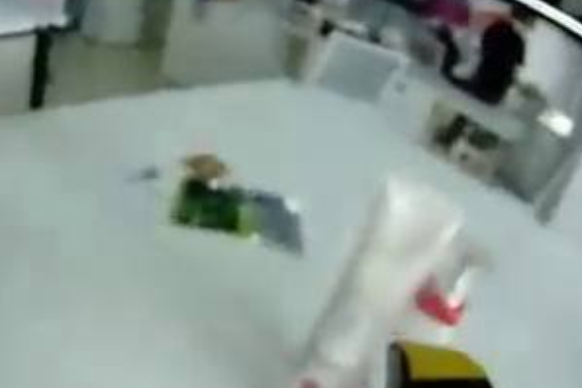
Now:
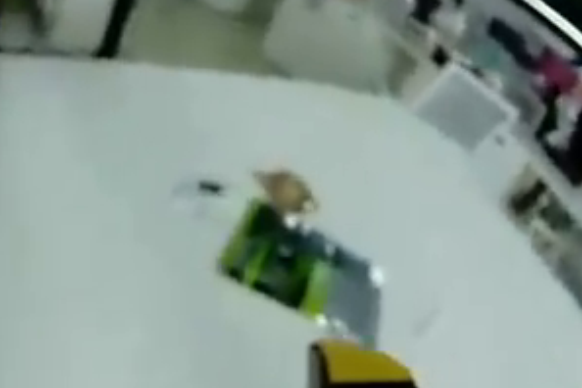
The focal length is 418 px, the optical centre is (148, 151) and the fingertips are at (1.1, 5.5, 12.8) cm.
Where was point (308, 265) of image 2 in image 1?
[235, 207]
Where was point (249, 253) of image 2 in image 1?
[189, 207]
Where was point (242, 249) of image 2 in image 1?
[183, 206]
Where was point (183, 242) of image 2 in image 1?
[138, 213]
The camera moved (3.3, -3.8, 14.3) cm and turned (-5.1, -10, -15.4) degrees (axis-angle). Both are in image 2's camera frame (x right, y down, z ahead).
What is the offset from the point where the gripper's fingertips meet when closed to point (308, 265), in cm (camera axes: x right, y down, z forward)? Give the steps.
Match in image 1: (235, 207)
Lens distortion: too large to triangulate
Depth ~ 34.3 cm
Right of the camera ~ 14.2 cm
Down from the camera ~ 10.2 cm
From the fingertips = (right, down, depth) - fingertips = (14.2, 10.2, 34.3) - (1.1, 5.5, 12.8) = (13.1, 4.7, 21.5) cm
If I closed now, would that point be between the fingertips? no
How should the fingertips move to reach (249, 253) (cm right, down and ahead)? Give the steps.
Match in image 1: (189, 207)
Lens distortion: small
With the camera's turn undone = (189, 207) rotated by (5.1, 10, 15.4) degrees = (251, 190)
Parallax in y = 190 - 253 = -63 px
Pixels from centre = 190 - 151 = 39 px
Depth = (focal length * move down - pixels from centre * move ahead) / parallax = (418 * (-3.8) - 39 * 14.3) / (-63) = (-1588.4 - 557.7) / (-63) = -2146.1 / (-63) = 34.1 cm
Right of the camera ~ 8.6 cm
Down from the camera ~ 8.7 cm
From the fingertips = (right, down, depth) - fingertips = (8.6, 8.7, 34.1) - (1.1, 5.5, 12.8) = (7.5, 3.2, 21.3) cm
If I closed now, would that point be between the fingertips? no
